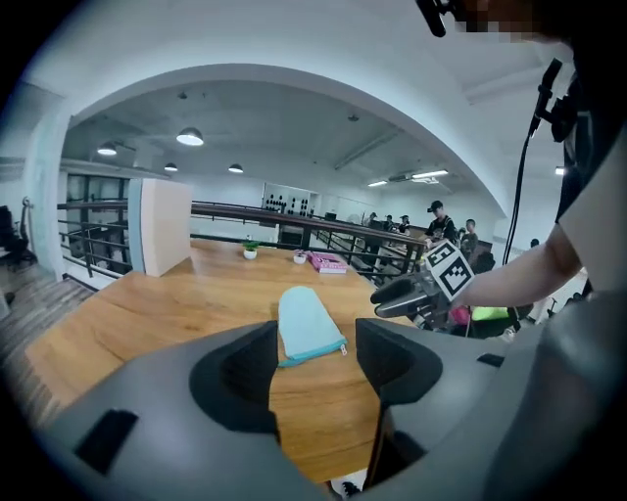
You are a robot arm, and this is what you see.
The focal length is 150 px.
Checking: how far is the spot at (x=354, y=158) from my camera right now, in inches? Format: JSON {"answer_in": 172.7}
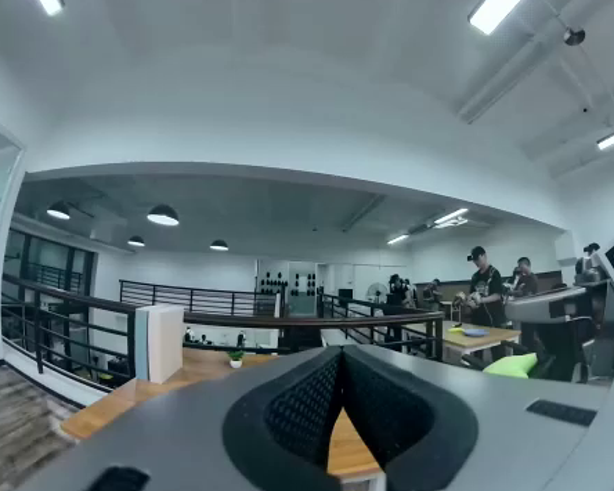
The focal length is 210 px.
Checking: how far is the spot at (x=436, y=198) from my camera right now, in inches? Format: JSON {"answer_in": 73.7}
